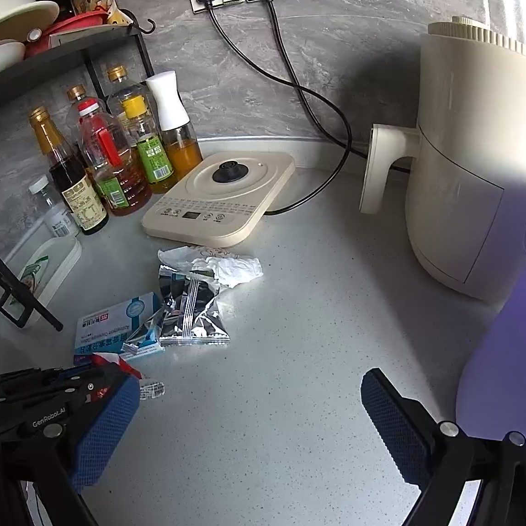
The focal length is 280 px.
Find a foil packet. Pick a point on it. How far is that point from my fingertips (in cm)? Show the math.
Where the fingertips would meet: pixel (251, 369), depth ≈ 12.9 cm
Foil packet: pixel (192, 319), depth ≈ 24.5 cm
Ahead = object depth − fingertip depth = 24.5 − 12.9 = 11.6 cm
Right of the fingertips ≈ -5.1 cm
Down from the fingertips ≈ -1.2 cm
Distance = √(ahead² + right² + down²) = √(11.6² + (-5.1)² + (-1.2)²) = 12.7 cm
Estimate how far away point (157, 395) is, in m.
0.238
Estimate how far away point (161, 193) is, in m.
0.473
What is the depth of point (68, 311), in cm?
33.0
